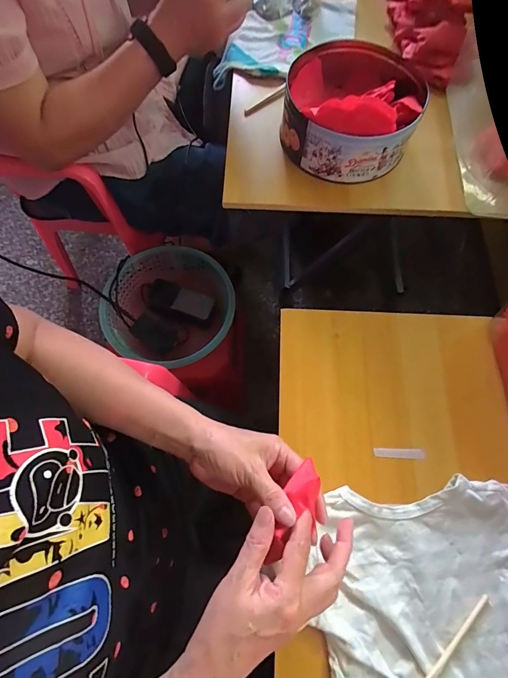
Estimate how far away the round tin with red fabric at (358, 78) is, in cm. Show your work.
Edges: (282, 110), (425, 109)
True span ≈ 19.9 cm
Span in pixels = √((425 - 282)² + (110 - 109)²) = 143 px
Focal length ≈ 350 px
Depth = focal length × true span / span in pixels = 350 × 19.9 / 143 = 48.7 cm
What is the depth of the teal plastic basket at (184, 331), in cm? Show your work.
Edges: (98, 307), (235, 307)
True span ≈ 26.2 cm
Span in pixels = 235 - 98 = 137 px
Depth = focal length × true span / span in pixels = 350 × 26.2 / 137 = 66.9 cm
